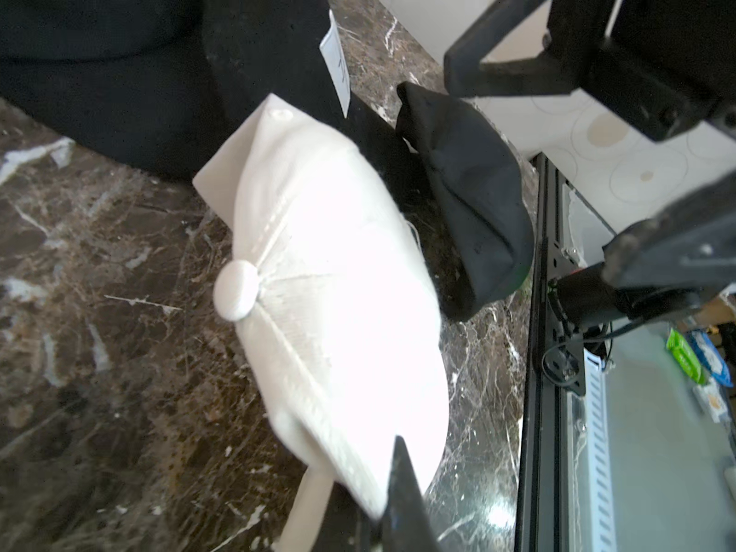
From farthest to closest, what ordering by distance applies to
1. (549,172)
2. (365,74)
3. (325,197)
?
(549,172)
(365,74)
(325,197)

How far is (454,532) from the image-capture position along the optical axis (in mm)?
214

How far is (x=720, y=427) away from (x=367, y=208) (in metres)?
0.78

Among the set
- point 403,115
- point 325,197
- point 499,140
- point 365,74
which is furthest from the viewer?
point 365,74

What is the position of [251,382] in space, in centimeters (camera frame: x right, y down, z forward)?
(-6.8, 5.9, 18.3)

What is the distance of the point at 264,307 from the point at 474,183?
0.700 ft

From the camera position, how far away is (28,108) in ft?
0.56

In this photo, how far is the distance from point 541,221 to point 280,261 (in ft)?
1.57

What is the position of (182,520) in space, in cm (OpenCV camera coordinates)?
(-8.7, 10.8, 14.7)

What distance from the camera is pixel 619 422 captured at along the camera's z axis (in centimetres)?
36.6

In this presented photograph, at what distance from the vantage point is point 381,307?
0.09 meters

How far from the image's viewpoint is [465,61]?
125 mm

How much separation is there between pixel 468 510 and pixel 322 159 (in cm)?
24.9

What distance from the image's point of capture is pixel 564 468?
289 mm

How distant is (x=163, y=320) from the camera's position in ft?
0.57

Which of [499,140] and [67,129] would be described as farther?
[499,140]

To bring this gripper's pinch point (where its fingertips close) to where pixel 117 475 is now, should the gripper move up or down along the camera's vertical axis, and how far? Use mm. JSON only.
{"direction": "down", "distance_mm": 35}

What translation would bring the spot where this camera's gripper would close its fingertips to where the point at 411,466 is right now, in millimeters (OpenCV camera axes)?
(9, -6, -19)

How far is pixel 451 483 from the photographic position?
0.23 metres

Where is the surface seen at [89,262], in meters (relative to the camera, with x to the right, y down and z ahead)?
(-0.146, -0.007, 0.165)

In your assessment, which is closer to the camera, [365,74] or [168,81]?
[168,81]

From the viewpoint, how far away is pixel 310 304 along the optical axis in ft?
0.26

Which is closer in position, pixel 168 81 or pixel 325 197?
pixel 325 197

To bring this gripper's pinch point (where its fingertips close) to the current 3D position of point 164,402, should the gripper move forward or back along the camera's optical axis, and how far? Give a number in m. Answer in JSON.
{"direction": "forward", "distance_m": 0.064}

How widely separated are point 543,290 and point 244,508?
0.37 metres

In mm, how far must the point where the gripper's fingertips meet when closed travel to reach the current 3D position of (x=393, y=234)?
63

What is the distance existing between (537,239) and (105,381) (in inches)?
18.53
